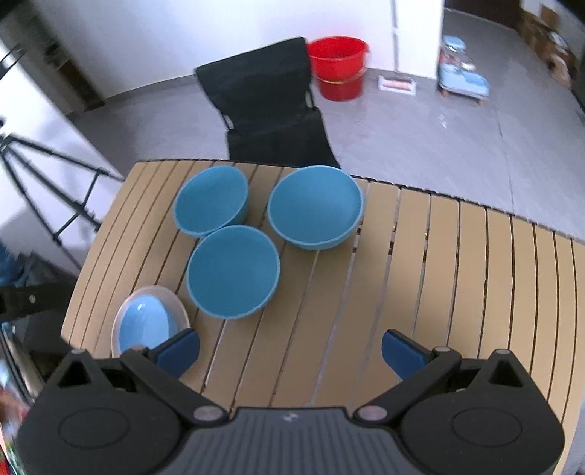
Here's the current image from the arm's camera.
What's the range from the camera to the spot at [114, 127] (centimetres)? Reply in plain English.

The camera is separated from the spot at [114, 127] by 181.8cm.

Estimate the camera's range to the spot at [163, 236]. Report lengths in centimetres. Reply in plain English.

The distance between the lens and the spot at [163, 236] is 54.8cm.

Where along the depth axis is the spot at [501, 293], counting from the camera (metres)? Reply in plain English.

The z-distance from the camera to the spot at [501, 293] is 0.363m.

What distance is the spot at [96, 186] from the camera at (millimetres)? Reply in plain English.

The spot at [96, 186] sits 1004mm from the camera.

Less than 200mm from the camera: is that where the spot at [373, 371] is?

no

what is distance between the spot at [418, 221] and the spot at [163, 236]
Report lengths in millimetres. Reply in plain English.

The 3D distance between the spot at [418, 221] and the spot at [163, 236] comes to 501mm.

